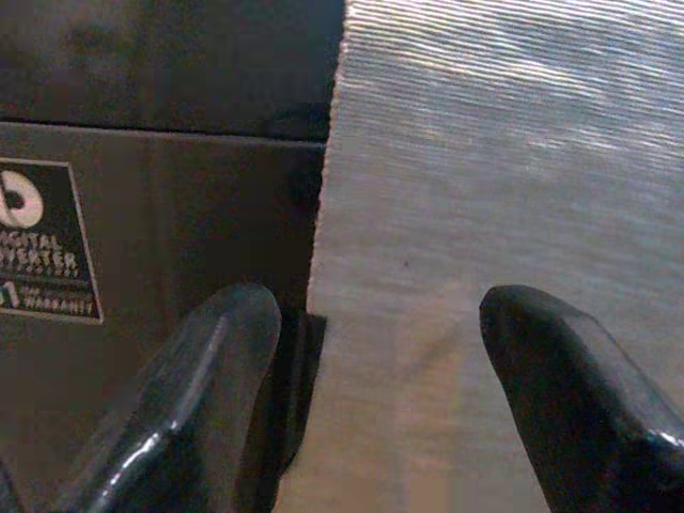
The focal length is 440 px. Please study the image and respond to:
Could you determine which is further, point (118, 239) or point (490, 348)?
point (118, 239)

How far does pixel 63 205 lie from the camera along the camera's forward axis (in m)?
0.147

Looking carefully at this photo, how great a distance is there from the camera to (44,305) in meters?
0.167

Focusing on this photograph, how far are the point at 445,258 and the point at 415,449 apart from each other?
0.289 feet

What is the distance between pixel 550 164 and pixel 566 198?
13mm

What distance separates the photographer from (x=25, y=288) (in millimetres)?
165

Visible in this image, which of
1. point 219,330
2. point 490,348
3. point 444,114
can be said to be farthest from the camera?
point 444,114

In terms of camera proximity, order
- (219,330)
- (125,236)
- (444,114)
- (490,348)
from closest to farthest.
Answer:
(219,330)
(490,348)
(444,114)
(125,236)

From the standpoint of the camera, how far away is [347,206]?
13.6 cm

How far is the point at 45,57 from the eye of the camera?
0.130 m

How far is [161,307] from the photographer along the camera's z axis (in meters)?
0.161

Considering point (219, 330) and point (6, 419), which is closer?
point (219, 330)

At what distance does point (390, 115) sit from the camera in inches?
4.88

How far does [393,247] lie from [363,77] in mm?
53

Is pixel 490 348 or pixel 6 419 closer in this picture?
pixel 490 348

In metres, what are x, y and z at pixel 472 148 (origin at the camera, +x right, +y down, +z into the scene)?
(0.037, -0.033, 0.129)

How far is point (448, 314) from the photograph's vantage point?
153 mm

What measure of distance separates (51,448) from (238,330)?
0.200 metres

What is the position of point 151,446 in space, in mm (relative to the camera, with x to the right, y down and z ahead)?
(-25, 24, 55)

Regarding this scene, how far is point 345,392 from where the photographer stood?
16.8 centimetres

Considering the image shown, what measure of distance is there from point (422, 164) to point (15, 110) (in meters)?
0.130

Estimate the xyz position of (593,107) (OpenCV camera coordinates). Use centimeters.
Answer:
(7.2, -4.5, 12.7)

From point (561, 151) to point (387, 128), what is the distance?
54 millimetres
